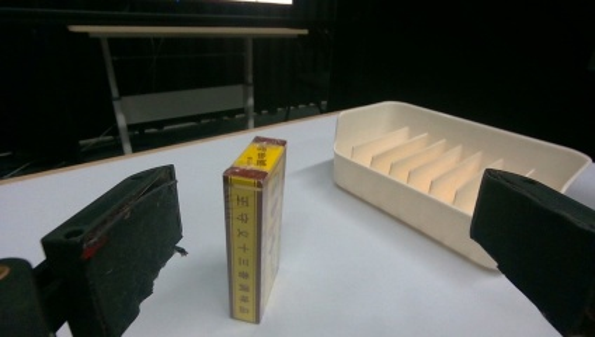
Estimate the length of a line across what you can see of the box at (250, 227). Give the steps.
Physical size ≈ 13.2 cm
Opposite edges: (245, 320), (256, 138)
Size in pixels = √((256 - 245)² + (320 - 138)²) = 182 px
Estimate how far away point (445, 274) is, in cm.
27.3
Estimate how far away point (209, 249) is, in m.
0.29
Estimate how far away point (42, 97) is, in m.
1.50
